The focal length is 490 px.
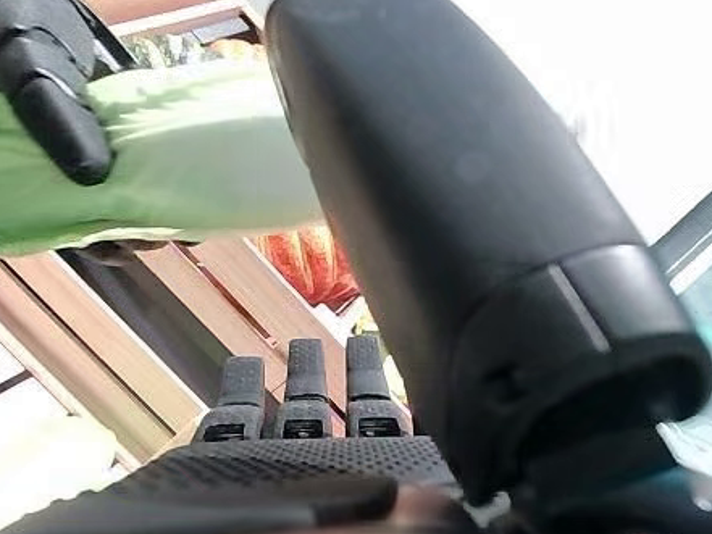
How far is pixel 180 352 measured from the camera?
1.546ft

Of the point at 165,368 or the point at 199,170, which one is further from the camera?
the point at 165,368

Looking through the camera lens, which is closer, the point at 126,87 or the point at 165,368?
the point at 126,87

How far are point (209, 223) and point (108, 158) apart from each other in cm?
4.8

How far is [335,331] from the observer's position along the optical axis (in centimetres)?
46.4

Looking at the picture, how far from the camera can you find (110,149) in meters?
0.212

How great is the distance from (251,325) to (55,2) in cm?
28.4

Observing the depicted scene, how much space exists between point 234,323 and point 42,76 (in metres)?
0.285

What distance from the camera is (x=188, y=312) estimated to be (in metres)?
0.467

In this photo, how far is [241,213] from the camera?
0.215 meters

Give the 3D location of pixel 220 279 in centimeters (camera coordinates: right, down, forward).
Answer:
(-12.7, 1.3, 45.7)

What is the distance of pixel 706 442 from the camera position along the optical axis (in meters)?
1.413

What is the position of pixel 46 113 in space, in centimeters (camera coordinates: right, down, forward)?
(-12.6, -6.2, 20.4)

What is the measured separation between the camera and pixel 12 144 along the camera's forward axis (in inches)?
8.87

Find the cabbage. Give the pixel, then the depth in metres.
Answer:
(175, 168), 0.212 metres

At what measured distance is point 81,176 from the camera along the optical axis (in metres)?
0.207

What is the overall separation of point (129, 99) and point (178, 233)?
2.37 inches
